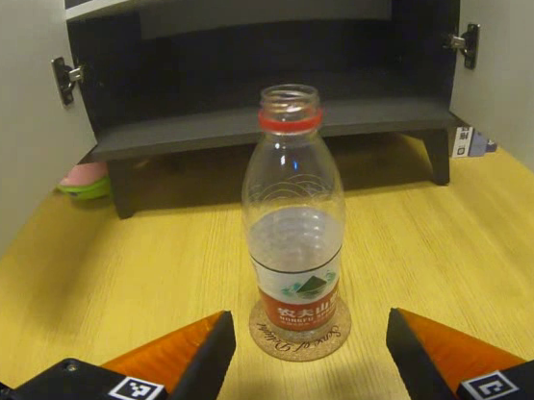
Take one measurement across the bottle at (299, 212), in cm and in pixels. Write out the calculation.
Physical span ≈ 5.3 cm
Endpoints: (244, 218), (343, 209)
Span in pixels = √((343 − 244)² + (218 − 209)²) = 99 px
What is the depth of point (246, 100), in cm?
42.4
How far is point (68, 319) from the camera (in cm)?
23.2
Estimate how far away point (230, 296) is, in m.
0.285
